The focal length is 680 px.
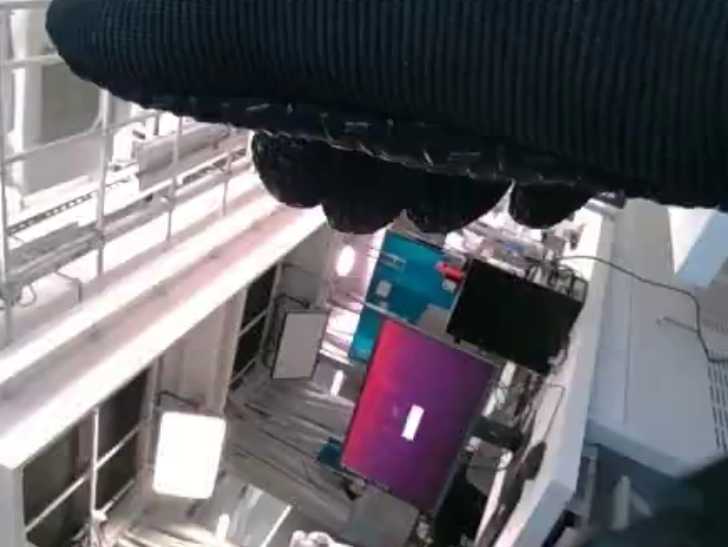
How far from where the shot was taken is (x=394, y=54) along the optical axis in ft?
0.21

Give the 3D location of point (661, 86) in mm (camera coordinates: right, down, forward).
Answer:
(26, -16, 59)

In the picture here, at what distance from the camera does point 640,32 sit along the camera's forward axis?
58mm

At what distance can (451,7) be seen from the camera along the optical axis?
0.06 meters

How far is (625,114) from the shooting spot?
0.06 meters

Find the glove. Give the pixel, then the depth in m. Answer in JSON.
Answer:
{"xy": [534, 44], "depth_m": 0.061}

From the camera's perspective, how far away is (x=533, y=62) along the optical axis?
0.06m

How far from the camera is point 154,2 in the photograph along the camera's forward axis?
0.07 meters

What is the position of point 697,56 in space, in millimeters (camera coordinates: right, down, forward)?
(28, -18, 57)

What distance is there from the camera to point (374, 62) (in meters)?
0.07

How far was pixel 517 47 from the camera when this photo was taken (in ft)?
0.20

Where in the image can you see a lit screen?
(417, 414)
